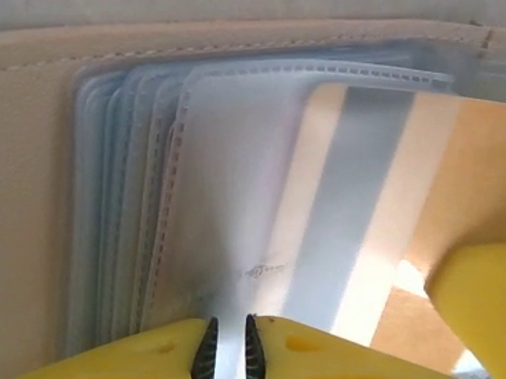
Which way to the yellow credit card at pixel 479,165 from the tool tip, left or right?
right
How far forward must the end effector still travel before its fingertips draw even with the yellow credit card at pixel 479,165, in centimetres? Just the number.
1.9
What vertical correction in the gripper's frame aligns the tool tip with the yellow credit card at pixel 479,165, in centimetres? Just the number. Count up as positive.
2.4
